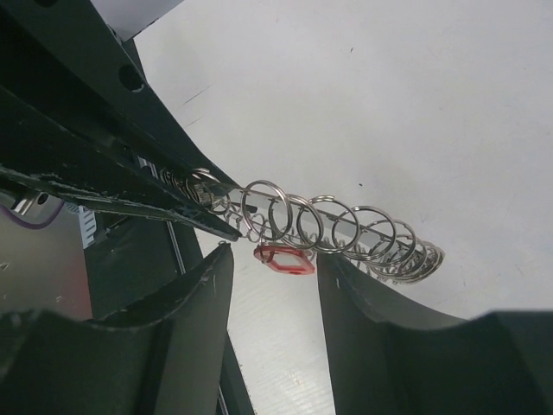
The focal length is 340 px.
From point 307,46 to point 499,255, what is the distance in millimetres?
330

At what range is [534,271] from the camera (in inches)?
10.75

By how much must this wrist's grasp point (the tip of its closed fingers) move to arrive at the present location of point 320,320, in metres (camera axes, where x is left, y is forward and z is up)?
(-0.042, 0.171, -0.085)

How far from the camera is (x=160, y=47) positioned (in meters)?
0.547

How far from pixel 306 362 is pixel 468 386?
297 mm

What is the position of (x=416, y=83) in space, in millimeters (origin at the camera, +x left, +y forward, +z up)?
(-150, 363, 139)

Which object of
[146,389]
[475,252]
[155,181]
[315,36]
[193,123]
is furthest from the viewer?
[193,123]

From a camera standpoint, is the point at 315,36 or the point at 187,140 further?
the point at 315,36

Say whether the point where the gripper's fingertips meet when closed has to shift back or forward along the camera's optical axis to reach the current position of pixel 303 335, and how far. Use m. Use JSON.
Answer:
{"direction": "forward", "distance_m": 0.172}

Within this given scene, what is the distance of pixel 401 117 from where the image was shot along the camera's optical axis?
0.357m

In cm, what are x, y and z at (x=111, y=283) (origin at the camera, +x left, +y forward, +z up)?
(20.7, 41.9, -8.9)

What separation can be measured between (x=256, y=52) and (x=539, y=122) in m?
0.342

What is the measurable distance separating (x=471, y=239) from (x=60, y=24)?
0.318 meters

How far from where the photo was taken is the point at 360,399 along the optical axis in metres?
0.079

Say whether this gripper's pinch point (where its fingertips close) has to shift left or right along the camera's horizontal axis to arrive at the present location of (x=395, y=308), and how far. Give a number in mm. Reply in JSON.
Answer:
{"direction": "right", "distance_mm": 29}

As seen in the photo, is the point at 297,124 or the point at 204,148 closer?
the point at 297,124

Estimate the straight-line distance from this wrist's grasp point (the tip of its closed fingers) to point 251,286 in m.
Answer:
0.217

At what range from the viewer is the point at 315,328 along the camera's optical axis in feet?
1.046

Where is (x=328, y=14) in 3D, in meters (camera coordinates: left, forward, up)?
(-0.067, 0.439, 0.259)

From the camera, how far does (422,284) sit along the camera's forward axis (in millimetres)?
299

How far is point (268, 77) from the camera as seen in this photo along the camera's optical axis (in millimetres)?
442

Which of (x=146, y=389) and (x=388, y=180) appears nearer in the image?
(x=146, y=389)

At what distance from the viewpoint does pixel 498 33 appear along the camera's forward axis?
0.348m

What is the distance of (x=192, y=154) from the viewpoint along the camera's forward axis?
132mm

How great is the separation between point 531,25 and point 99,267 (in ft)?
1.837

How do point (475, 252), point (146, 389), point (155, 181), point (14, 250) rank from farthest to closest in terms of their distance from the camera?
point (14, 250), point (475, 252), point (155, 181), point (146, 389)

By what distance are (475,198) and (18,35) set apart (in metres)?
0.333
